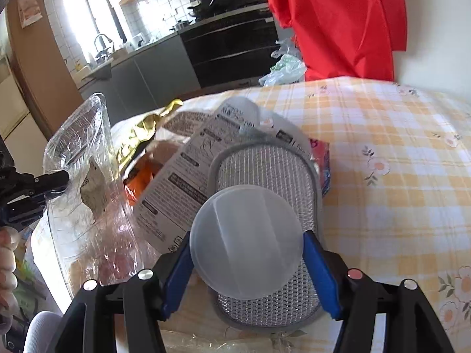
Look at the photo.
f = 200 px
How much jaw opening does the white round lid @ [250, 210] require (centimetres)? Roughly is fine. The white round lid @ [250, 210]: about 6 cm.
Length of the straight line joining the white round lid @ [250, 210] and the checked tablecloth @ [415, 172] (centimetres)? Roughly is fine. Looks like 22 cm.
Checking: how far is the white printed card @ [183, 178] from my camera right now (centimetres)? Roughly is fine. That's 17 cm.
